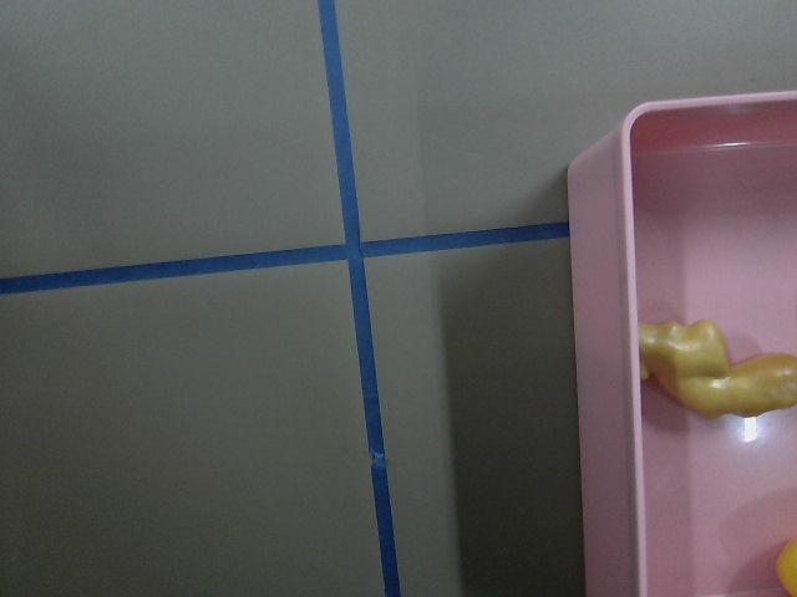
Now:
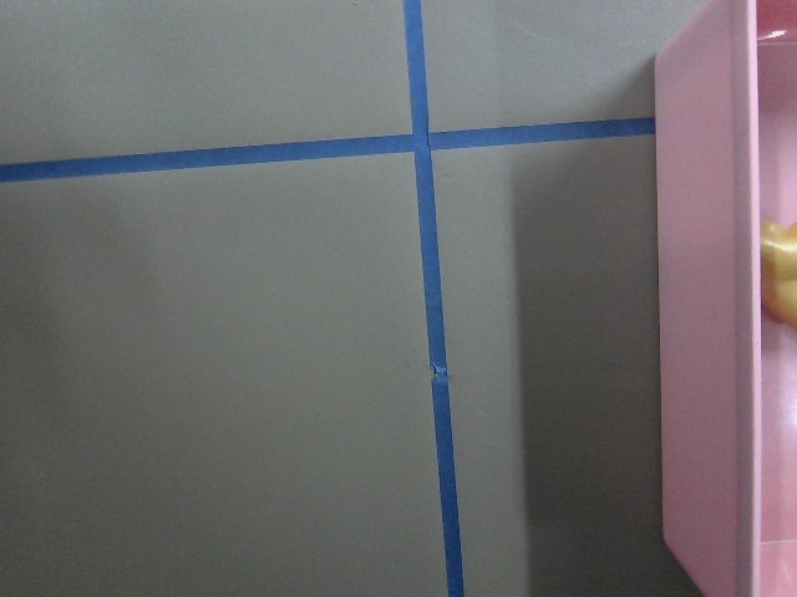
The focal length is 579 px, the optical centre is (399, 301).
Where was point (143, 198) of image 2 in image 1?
[97, 309]
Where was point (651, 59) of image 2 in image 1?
[564, 170]
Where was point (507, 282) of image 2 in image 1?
[437, 375]
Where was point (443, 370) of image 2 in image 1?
[382, 455]
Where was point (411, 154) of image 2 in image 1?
[345, 262]
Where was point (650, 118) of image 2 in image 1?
[565, 224]
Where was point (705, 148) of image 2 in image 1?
[601, 274]
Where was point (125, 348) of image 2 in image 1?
[86, 446]
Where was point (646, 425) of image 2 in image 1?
[568, 499]
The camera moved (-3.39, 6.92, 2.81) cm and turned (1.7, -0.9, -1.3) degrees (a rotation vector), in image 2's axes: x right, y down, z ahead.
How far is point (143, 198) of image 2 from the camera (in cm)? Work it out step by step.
Match in image 1: (97, 309)
Lens distortion: small
Without the rotation = (97, 309) rotated by (-1.7, 0.9, 1.3) degrees = (108, 319)
Shift in y = 319 - 198 = 121 px
Pixels from centre = 319 - 301 = 18 px
Depth = (focal length · move down - pixels from centre · move ahead) / shift = (579 · 6.92 - 18 · 2.81) / 121 = (4006.68 - 50.58) / 121 = 3956.1 / 121 = 32.7 cm
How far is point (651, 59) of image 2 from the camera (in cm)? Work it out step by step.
Match in image 1: (564, 170)
Lens distortion: small
Without the rotation = (564, 170) rotated by (-1.7, 0.9, 1.3) degrees = (576, 191)
Shift in y = 191 - 59 = 132 px
Pixels from centre = 191 - 301 = -110 px
Depth = (focal length · move down - pixels from centre · move ahead) / shift = (579 · 6.92 - (-110) · 2.81) / 132 = (4006.68 - (-309.1)) / 132 = 4315.78 / 132 = 32.7 cm
